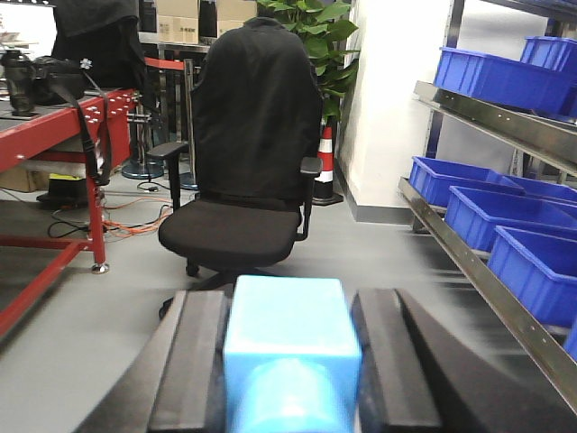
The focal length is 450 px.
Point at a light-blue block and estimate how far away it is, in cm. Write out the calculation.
Pixel: (290, 343)
Edges: (224, 354), (361, 354)
Apparent span = 361 - 224 = 137 px
True span ≈ 2.6 cm
Depth = focal length · true span / apparent span = 450 · 2.6 / 137 = 8.5 cm
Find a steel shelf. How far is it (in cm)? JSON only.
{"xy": [468, 248], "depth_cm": 175.5}
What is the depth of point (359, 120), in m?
2.851
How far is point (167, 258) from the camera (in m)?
2.210
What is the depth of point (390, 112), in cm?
261.3
